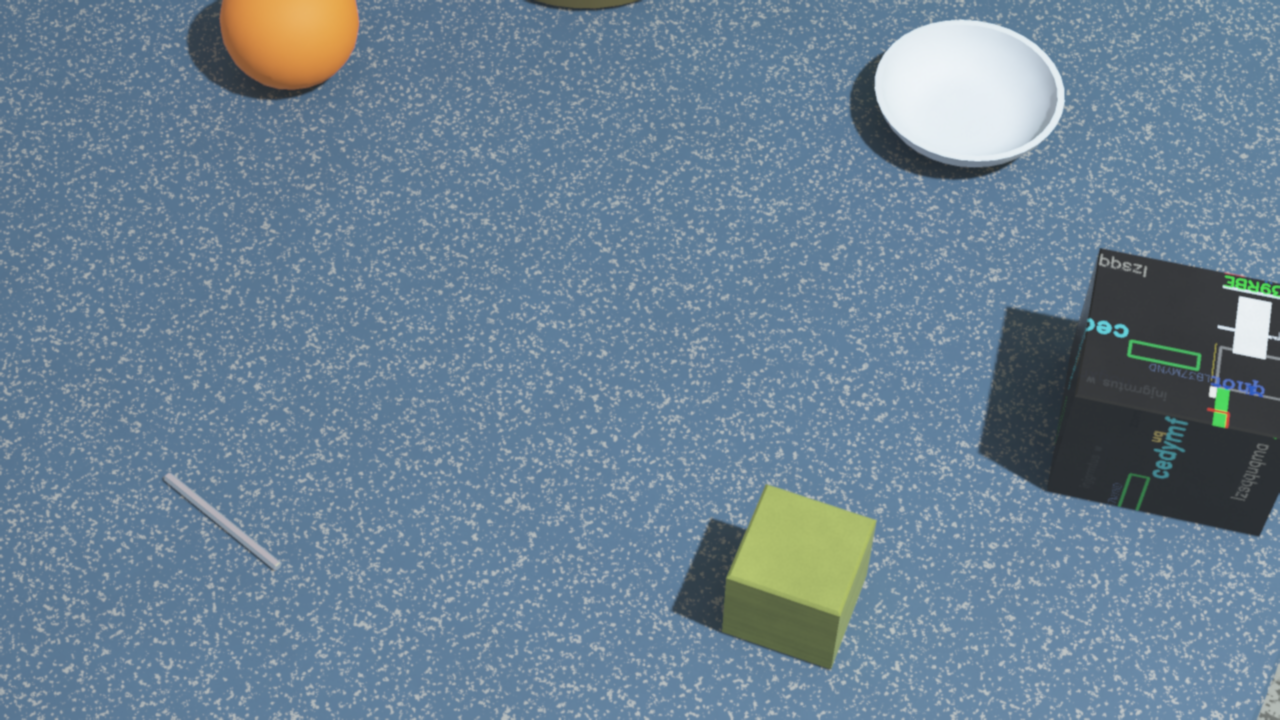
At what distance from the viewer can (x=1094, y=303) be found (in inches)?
35.40

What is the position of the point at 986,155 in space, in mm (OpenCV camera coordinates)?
(158, -93, 1009)

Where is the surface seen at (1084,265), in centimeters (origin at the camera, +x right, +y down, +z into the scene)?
(20.2, -4.3, 100.2)

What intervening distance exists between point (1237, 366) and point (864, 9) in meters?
0.30

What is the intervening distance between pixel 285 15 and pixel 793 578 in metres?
0.37

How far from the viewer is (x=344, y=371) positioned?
3.168ft

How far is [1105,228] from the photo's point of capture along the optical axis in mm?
1015

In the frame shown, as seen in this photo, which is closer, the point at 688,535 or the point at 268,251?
the point at 688,535

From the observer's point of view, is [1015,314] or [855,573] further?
[1015,314]

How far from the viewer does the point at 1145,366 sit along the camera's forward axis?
881 millimetres

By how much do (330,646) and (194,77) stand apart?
32.0cm

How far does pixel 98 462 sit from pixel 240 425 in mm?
61

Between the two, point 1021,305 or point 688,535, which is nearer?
point 688,535

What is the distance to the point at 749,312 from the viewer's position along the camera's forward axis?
985mm

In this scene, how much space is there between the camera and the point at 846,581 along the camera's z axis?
85.3 centimetres

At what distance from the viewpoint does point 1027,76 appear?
1.05 metres

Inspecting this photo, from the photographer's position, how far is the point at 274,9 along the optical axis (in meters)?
1.01
